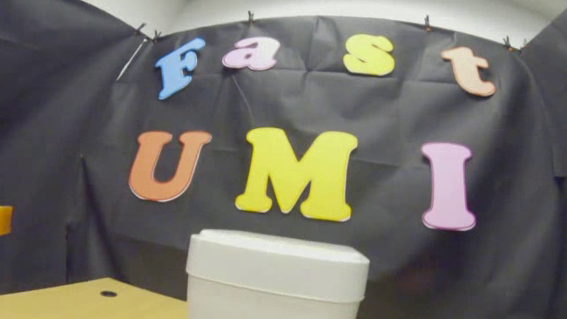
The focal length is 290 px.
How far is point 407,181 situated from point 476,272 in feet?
1.249

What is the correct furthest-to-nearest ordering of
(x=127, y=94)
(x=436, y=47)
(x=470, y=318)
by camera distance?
(x=127, y=94)
(x=436, y=47)
(x=470, y=318)

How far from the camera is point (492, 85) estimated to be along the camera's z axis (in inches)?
31.08

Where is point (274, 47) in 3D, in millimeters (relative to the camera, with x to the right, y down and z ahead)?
(-35, -543, 1086)

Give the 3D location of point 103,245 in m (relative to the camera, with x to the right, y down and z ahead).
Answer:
(-0.693, 0.321, 0.852)

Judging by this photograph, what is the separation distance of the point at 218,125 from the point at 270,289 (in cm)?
80.7

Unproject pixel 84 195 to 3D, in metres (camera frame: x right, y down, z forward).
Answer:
(-0.797, 0.104, 0.903)

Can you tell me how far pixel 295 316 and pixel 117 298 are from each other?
0.708 m

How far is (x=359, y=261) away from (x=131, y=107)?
113.7 cm

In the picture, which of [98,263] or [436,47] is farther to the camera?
[436,47]

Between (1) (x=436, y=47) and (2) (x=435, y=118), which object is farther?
(1) (x=436, y=47)

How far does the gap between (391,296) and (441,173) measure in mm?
437

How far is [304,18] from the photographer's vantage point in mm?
1140

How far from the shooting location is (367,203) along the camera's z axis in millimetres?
767

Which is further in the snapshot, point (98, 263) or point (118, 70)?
point (118, 70)

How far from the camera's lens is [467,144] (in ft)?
2.445

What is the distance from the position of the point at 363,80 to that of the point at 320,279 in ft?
2.861

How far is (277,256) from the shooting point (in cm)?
24.7

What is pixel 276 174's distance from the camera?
0.844 meters

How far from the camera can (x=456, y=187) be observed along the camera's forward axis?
2.299 ft

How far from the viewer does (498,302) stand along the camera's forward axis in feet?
1.796

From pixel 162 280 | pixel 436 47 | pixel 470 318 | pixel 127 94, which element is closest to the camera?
pixel 470 318

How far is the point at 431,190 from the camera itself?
2.370ft
